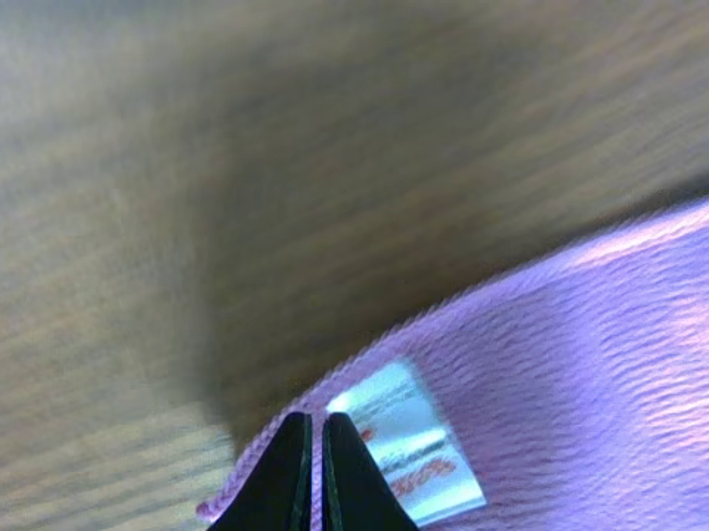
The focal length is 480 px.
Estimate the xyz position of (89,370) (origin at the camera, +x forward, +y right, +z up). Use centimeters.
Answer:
(11.7, -6.8, -2.7)

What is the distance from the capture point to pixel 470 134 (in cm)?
10.6

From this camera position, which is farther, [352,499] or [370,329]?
[370,329]

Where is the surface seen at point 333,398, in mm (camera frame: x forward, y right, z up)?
(110, -5, -31)

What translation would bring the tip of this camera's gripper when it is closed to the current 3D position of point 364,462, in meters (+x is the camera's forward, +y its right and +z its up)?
(-0.023, 0.011, 0.004)

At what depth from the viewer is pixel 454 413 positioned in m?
0.108

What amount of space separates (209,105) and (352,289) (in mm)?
55

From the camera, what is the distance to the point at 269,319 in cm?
11.2

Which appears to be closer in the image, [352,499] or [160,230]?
[352,499]

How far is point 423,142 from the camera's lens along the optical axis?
107 mm

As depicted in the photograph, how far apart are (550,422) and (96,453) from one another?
110mm

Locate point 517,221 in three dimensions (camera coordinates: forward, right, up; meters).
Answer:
(0.106, 0.035, 0.009)

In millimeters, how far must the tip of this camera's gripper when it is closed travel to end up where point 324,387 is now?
17

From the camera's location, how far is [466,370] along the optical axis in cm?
10.7

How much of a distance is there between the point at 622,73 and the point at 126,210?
0.115 metres

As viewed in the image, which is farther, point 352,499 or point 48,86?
point 48,86

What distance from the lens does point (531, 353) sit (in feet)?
0.348

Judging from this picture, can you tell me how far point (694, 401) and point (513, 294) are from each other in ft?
0.148

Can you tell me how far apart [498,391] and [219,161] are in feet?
0.270

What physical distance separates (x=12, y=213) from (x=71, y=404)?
52 millimetres

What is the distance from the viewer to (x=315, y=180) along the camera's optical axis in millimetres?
110

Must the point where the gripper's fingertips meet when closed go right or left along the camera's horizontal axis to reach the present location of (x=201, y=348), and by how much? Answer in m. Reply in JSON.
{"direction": "left", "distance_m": 0.028}

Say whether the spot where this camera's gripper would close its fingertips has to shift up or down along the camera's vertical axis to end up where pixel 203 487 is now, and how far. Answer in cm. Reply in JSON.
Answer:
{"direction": "down", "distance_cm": 2.1}

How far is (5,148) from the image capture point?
0.117 meters

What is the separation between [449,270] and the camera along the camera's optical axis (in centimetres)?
10.8
